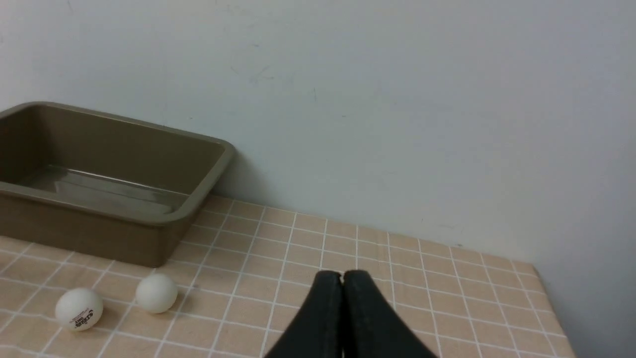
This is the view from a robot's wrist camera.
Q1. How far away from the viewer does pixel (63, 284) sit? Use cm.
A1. about 47.9 centimetres

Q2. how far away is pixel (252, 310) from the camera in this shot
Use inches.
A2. about 19.7 inches

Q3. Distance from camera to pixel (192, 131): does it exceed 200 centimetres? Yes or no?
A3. no

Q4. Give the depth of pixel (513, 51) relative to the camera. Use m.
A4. about 0.549 metres

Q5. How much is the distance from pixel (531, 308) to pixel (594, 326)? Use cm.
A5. about 22.1 centimetres

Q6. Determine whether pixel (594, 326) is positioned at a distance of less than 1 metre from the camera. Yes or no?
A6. yes

